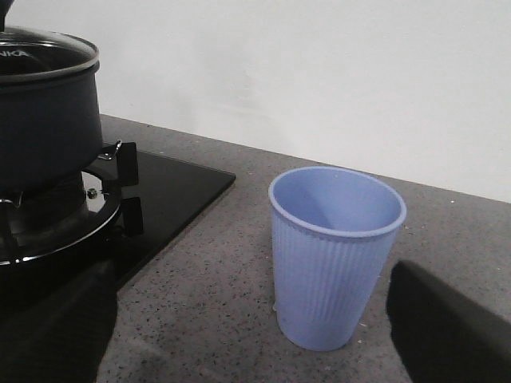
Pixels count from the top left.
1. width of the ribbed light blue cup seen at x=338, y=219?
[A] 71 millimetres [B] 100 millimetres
A
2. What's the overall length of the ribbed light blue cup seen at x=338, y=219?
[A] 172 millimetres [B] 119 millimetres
B
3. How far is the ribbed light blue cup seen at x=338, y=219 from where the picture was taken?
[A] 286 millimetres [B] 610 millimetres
A
